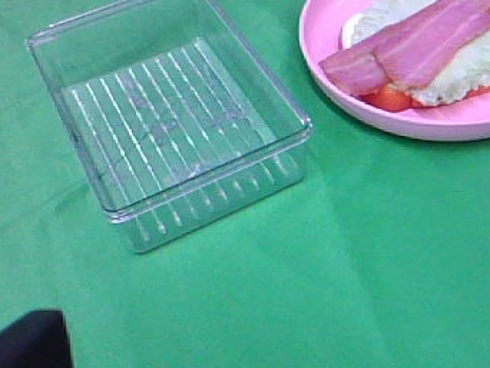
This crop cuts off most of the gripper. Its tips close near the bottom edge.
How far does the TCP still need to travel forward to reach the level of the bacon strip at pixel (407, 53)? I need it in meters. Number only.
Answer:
0.385
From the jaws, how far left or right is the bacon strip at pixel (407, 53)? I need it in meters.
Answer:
right: 0.080
